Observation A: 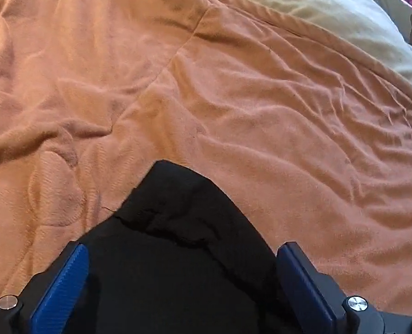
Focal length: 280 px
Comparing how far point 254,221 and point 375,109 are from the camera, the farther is point 375,109.
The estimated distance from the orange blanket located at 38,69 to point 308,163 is 25.8 centimeters.
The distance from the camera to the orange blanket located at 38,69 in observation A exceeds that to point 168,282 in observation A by 7.8 centimeters.
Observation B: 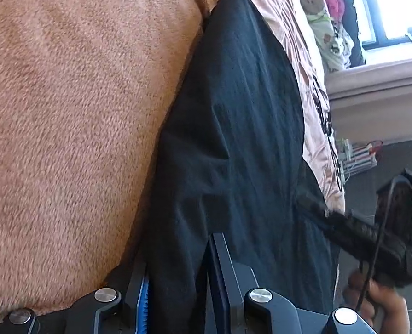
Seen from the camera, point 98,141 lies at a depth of 9.4 centimeters.
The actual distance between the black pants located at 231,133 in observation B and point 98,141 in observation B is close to 8.5 centimeters.
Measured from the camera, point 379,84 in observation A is 38.5 centimeters away.
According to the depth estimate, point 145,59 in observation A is 28.3 centimeters from the camera.
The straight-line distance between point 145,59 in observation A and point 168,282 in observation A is 23.4 centimeters.
